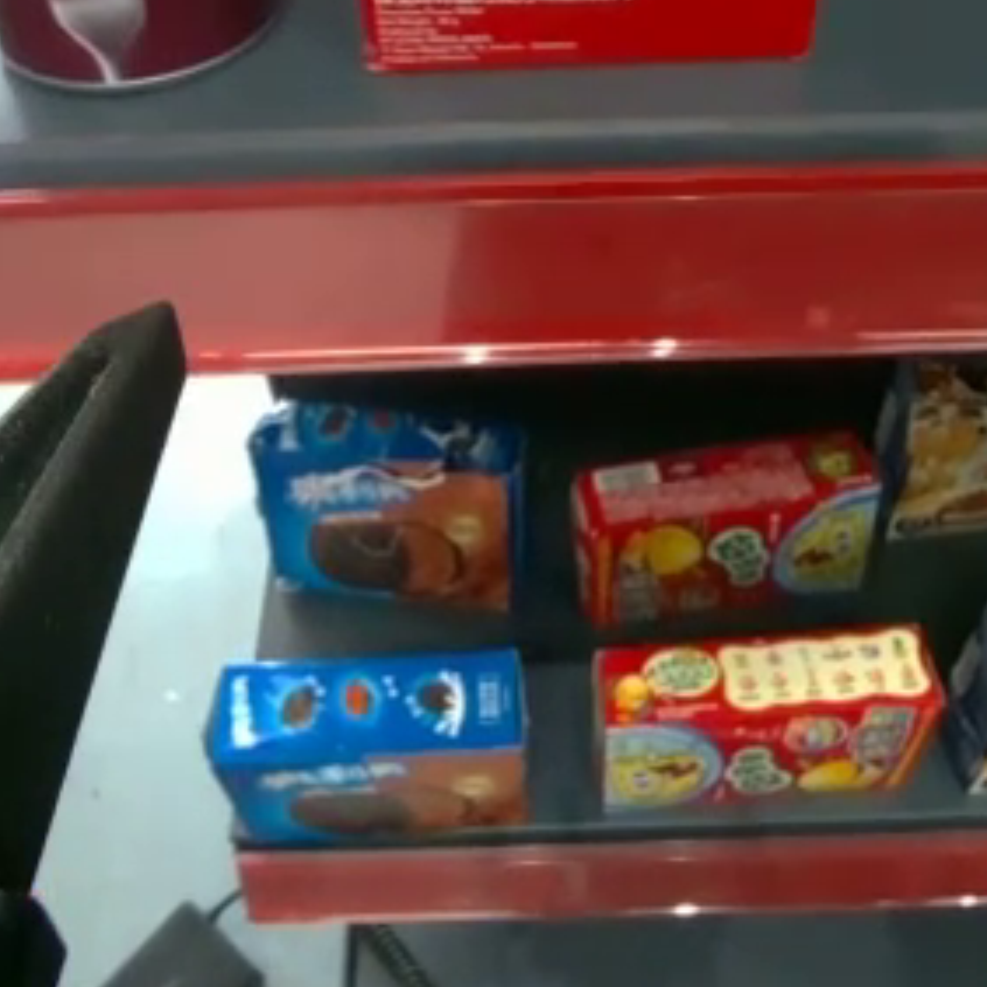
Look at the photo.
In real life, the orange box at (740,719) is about 149 mm long.
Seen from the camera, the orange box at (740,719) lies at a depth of 495 mm.
